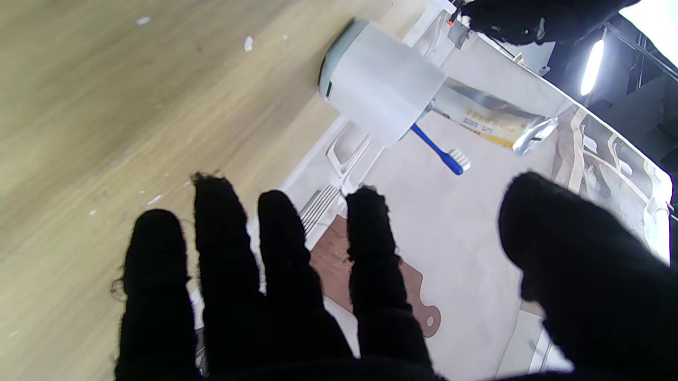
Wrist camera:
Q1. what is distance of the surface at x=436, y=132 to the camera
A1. 84.5cm

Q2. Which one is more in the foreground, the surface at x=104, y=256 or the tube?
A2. The surface at x=104, y=256

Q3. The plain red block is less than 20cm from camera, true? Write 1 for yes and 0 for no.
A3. I can't find the plain red block in this picture.

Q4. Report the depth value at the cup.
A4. 29.6cm

